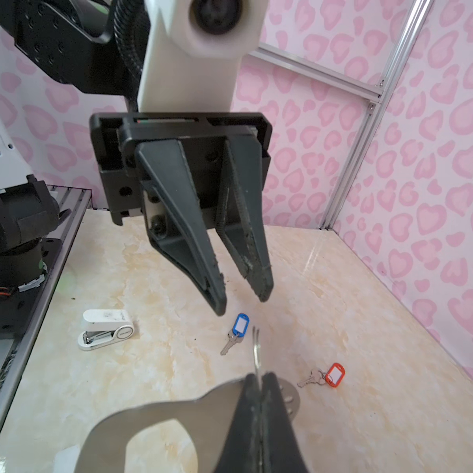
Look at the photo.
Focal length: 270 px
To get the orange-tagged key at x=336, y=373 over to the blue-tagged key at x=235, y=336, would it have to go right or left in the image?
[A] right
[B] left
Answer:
B
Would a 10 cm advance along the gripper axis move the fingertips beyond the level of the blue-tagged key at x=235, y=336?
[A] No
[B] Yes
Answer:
A
